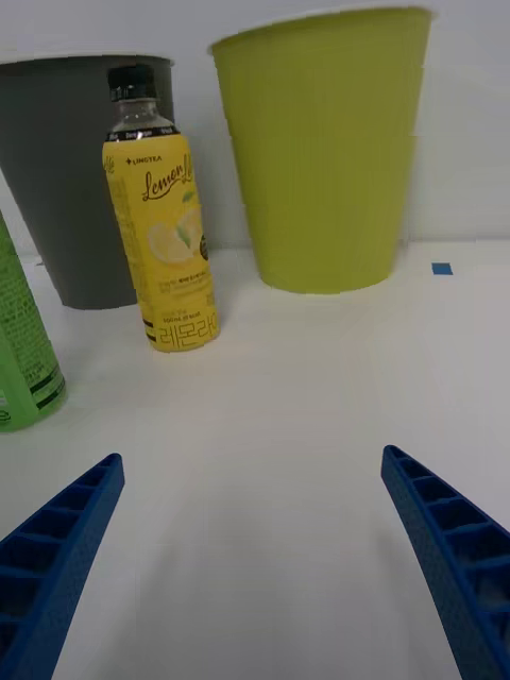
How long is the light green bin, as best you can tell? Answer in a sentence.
I make the light green bin about 233 millimetres.
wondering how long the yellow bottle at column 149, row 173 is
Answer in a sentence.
I'd say 203 millimetres.
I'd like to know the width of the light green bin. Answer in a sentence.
I'd put it at 165 millimetres.
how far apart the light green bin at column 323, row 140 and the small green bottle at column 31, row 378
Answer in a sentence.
I get 291 millimetres.
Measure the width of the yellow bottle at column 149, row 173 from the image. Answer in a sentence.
I'd estimate 61 millimetres.
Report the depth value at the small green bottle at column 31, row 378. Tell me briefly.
Around 270 millimetres.
